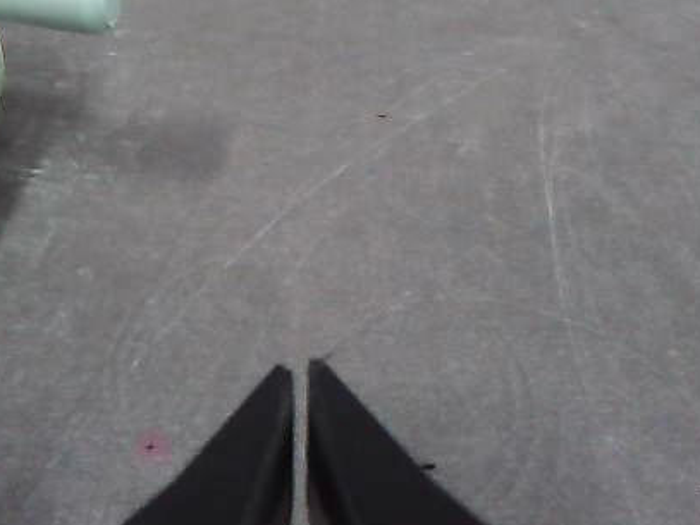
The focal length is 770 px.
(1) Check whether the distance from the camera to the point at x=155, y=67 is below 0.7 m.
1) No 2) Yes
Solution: 2
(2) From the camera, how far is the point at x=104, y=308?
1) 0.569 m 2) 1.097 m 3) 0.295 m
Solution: 3
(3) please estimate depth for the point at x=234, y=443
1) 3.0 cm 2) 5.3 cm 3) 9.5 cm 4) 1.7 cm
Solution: 3
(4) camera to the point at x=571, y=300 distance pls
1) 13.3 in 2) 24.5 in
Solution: 1
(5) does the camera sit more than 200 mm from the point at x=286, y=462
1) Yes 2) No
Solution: 2
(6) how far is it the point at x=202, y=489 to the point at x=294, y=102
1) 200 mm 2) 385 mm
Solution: 2
